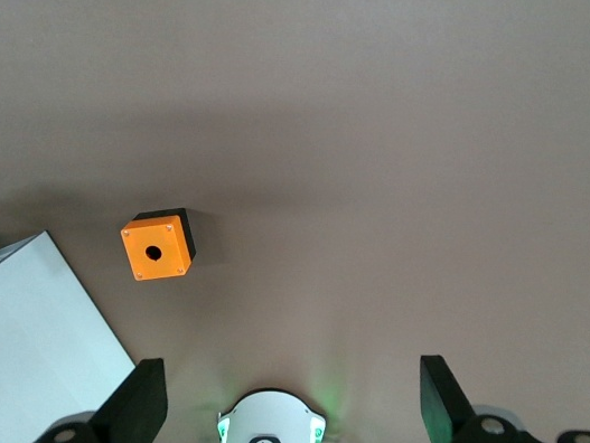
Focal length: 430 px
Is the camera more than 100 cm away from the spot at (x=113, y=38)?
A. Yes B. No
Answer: B.
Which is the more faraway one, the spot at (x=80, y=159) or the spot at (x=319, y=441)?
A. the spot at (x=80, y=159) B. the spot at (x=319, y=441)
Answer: B.
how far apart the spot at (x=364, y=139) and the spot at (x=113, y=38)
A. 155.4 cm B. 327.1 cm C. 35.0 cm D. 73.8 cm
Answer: C.
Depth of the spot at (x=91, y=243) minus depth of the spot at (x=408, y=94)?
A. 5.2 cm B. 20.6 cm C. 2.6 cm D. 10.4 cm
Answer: D.
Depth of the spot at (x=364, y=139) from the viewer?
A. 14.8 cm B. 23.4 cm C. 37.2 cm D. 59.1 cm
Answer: D.
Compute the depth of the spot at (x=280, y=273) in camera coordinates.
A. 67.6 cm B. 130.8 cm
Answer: A.
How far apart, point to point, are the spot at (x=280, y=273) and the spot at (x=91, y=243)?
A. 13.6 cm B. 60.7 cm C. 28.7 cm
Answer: C.
